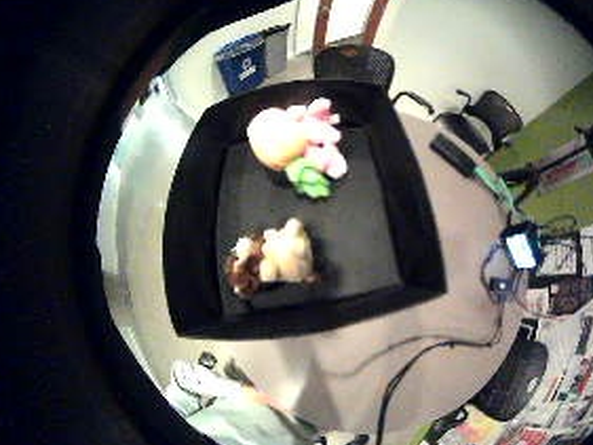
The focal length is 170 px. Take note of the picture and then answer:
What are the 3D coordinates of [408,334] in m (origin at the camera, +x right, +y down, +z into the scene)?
(0.188, 0.217, 0.229)

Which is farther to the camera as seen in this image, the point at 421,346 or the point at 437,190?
the point at 437,190

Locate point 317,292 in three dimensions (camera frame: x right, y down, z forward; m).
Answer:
(0.030, 0.118, 0.280)

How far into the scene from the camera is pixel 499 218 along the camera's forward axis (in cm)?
24.2

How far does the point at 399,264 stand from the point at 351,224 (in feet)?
0.380

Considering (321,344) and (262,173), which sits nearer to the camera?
(321,344)

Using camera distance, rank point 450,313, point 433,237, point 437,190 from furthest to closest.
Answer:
point 437,190
point 450,313
point 433,237

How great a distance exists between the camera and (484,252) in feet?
0.763

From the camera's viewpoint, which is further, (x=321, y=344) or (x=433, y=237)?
(x=321, y=344)

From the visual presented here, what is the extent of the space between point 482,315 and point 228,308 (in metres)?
0.563

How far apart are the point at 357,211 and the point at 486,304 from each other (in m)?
0.402

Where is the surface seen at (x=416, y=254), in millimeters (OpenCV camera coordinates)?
(166, 46, 199)

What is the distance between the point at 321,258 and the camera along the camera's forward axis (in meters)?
0.293

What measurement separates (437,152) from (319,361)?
570mm

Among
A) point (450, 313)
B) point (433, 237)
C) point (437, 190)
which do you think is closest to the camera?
point (433, 237)

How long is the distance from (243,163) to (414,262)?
406mm

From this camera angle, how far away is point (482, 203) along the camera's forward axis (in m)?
0.268

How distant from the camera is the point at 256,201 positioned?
14.00 inches

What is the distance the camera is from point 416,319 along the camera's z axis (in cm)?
23.4

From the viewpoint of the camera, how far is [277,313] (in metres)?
0.261

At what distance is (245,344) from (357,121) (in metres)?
0.533

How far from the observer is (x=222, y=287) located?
312 millimetres

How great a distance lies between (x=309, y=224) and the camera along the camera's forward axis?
0.319 metres
